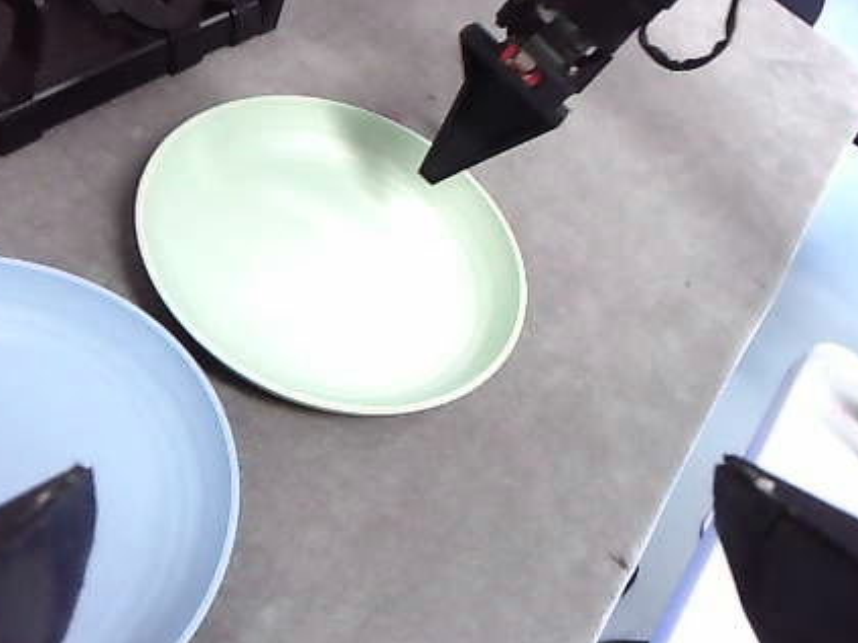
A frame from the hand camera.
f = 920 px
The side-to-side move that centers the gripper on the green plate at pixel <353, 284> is 27 mm to the left.
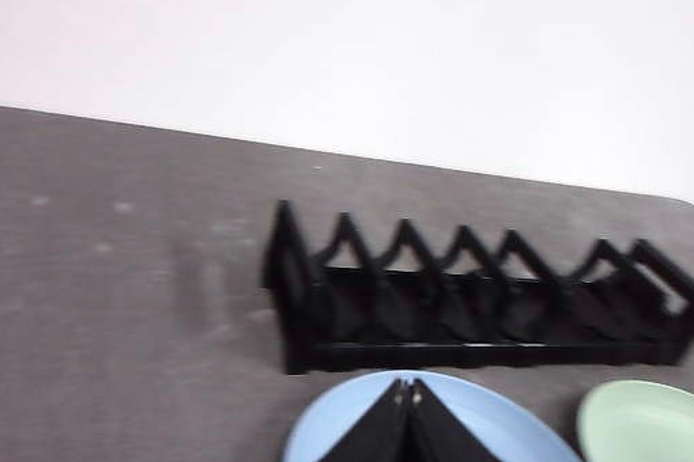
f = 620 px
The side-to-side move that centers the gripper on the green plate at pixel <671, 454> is 207 mm to the right.
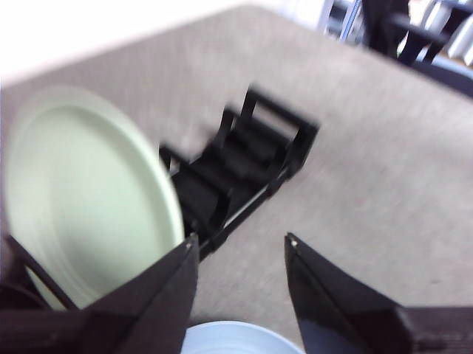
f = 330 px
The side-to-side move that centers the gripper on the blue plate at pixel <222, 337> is 18 mm to the left.
